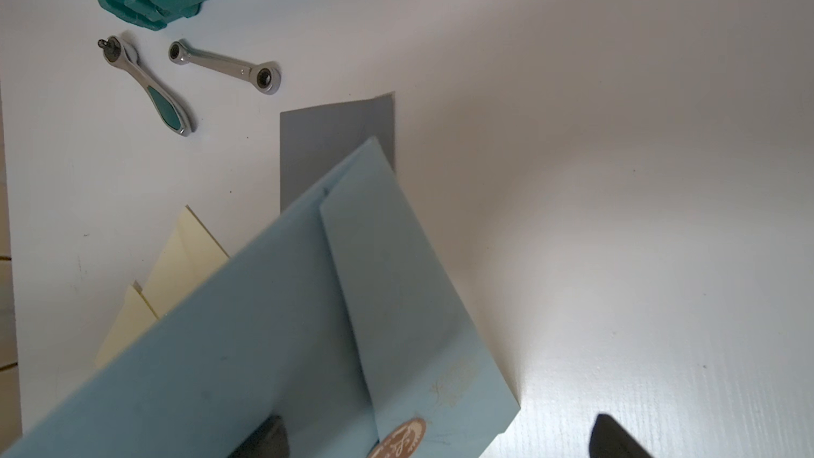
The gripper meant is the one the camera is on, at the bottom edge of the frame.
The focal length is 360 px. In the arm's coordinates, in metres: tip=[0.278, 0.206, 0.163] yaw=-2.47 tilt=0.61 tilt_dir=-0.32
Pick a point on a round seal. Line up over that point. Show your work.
Round seal: pixel (394, 448)
Spot straight below the gripper: (519, 325)
Offset right in the image ≈ -0.037 m
Offset up in the image ≈ -0.032 m
Image right, in the arm's axes = (cos(yaw), sin(yaw)) = (cos(-2.47), sin(-2.47)) = (-0.783, -0.622)
Image up, in the arm's axes = (-sin(yaw), cos(yaw)) = (0.622, -0.783)
Move = offset right × image right + offset up × image up = -0.037 × (-0.783, -0.622) + (-0.032) × (0.622, -0.783) = (0.009, 0.048) m
Target = tip + move = (0.278, 0.206) + (0.009, 0.048) = (0.287, 0.254) m
Distance to move = √(0.009² + 0.048²) = 0.049 m
Lined up before moving (within 0.02 m)? 0.049 ≥ 0.02, so no
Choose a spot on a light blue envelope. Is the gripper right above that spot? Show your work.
Light blue envelope: pixel (246, 365)
Spot straight below the gripper: (519, 325)
Offset right in the image ≈ -0.035 m
Offset up in the image ≈ 0.022 m (measured in the arm's xy plane; from this camera angle, the point appears below the landing spot)
Image right, in the arm's axes = (cos(yaw), sin(yaw)) = (cos(-2.47), sin(-2.47)) = (-0.783, -0.622)
Image up, in the arm's axes = (-sin(yaw), cos(yaw)) = (0.622, -0.783)
Move = offset right × image right + offset up × image up = -0.035 × (-0.783, -0.622) + 0.022 × (0.622, -0.783) = (0.041, 0.005) m
Target = tip + move = (0.278, 0.206) + (0.041, 0.005) = (0.319, 0.211) m
Distance to move = √(0.041² + 0.005²) = 0.041 m
Lined up (within 0.02 m)? 0.041 ≥ 0.02, so no
